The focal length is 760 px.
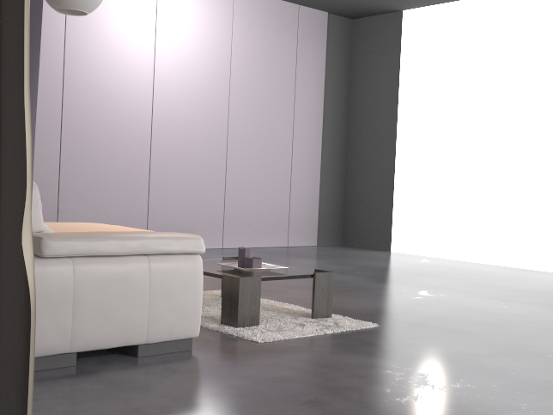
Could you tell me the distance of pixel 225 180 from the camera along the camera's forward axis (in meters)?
8.81

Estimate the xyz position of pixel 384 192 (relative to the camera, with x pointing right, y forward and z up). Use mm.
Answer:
(1363, 9557, 195)

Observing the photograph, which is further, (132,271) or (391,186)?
(391,186)

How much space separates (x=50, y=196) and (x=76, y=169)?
376mm

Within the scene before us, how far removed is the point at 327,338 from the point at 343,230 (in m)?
6.21

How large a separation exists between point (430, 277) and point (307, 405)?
14.1 ft

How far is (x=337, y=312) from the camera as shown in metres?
4.75

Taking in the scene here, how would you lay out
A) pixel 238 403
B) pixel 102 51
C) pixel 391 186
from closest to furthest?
pixel 238 403
pixel 102 51
pixel 391 186

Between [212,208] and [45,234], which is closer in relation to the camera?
[45,234]

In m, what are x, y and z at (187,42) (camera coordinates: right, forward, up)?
(-0.97, 8.37, 1.81)

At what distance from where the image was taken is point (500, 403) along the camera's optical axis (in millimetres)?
2838

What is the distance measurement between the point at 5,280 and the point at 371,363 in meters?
2.61

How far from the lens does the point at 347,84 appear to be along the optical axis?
1002cm

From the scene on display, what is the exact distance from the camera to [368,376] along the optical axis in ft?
10.4

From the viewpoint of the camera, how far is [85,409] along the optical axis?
2.59 m

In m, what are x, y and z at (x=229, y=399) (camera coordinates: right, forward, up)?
(-0.17, 2.76, -0.69)

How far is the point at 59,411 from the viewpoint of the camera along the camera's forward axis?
2.56 metres

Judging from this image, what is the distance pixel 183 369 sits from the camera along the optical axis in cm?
318

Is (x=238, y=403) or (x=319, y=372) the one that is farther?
(x=319, y=372)

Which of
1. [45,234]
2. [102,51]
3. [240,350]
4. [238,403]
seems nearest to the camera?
[238,403]

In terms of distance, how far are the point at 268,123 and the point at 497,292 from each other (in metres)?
4.04

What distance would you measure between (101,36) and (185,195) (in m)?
1.90

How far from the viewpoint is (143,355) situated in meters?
3.37
